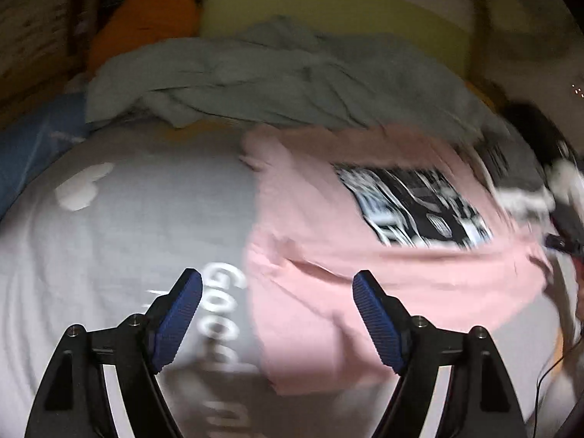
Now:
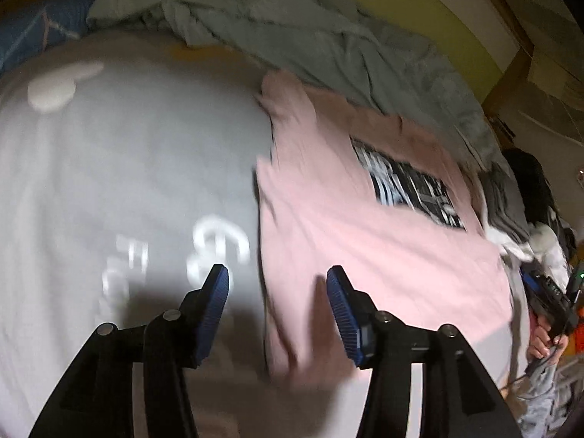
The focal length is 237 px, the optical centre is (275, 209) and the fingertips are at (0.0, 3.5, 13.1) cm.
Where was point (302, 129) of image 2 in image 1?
[280, 173]
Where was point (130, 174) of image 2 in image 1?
[152, 244]
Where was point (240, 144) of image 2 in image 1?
[230, 202]
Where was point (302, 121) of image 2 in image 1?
[279, 167]
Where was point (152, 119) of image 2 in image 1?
[161, 200]
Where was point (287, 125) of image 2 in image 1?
[266, 174]
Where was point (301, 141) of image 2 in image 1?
[280, 185]
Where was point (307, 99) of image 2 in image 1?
[280, 145]
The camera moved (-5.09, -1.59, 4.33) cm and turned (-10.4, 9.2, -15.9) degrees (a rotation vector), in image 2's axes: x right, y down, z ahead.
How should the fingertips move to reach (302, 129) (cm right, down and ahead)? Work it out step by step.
Match in image 1: (280, 173)
Lens distortion: small
With the camera's turn undone = (280, 173) rotated by (10.4, -9.2, 15.9) degrees = (258, 125)
Parallax in x = 258 − 302 = -44 px
Pixels from centre = 258 − 275 = -17 px
Depth = (focal length × move right − pixels from centre × move ahead) / parallax = (237 × (-5.09) − (-17) × 4.33) / (-44) = (-1206.33 − (-73.61)) / (-44) = -1132.72 / (-44) = 25.7 cm
Right of the camera ≈ 3.1 cm
Down from the camera ≈ -9.1 cm
Offset = (right, down, depth) − fingertips = (3.1, -9.1, 25.7) − (0.0, 3.5, 13.1) = (3.1, -12.6, 12.6) cm
Would the fingertips close on that exact spot? no
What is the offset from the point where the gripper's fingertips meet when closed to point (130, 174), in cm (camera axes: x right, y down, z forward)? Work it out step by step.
Match in image 1: (152, 244)
Lens distortion: large, but it has little effect on this depth
With the camera's turn undone = (152, 244) rotated by (10.4, -9.2, 15.9) degrees = (99, 158)
Parallax in x = 99 − 130 = -31 px
Pixels from centre = 99 − 275 = -176 px
Depth = (focal length × move right − pixels from centre × move ahead) / parallax = (237 × (-5.09) − (-176) × 4.33) / (-31) = (-1206.33 − (-762.08)) / (-31) = -444.25 / (-31) = 14.3 cm
Right of the camera ≈ -10.2 cm
Down from the camera ≈ -2.5 cm
Offset = (right, down, depth) − fingertips = (-10.2, -2.5, 14.3) − (0.0, 3.5, 13.1) = (-10.2, -6.0, 1.2) cm
Would the fingertips close on that exact spot? no
